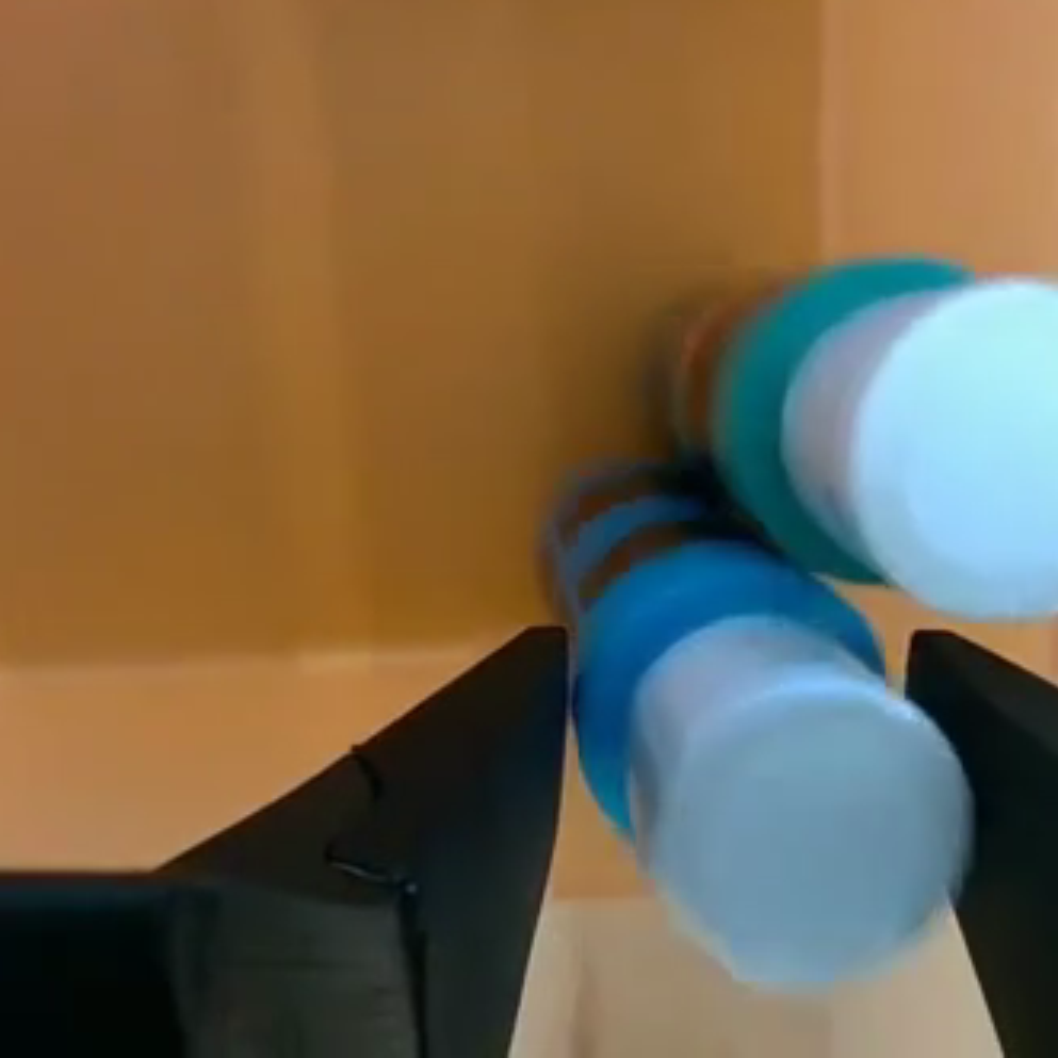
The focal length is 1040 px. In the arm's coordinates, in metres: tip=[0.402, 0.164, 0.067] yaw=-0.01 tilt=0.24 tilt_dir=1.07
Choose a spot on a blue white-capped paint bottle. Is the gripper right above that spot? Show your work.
Blue white-capped paint bottle: at (765, 778)
Going straight down, the gripper lands at: (734, 673)
Offset right in the image ≈ -0.003 m
Offset up in the image ≈ 0.001 m
Image right, in the arm's axes = (cos(yaw), sin(yaw)) = (cos(-0.01), sin(-0.01)) = (1.000, -0.010)
Image up, in the arm's axes = (-sin(yaw), cos(yaw)) = (0.010, 1.000)
Move = offset right × image right + offset up × image up = -0.003 × (1.000, -0.010) + 0.001 × (0.010, 1.000) = (-0.003, 0.001) m
Goal = tip + move = (0.402, 0.164) + (-0.003, 0.001) = (0.399, 0.165) m
Distance to move = √((-0.003)² + 0.001²) = 0.003 m
Lined up (within 0.02 m)? 0.003 < 0.02, so yes
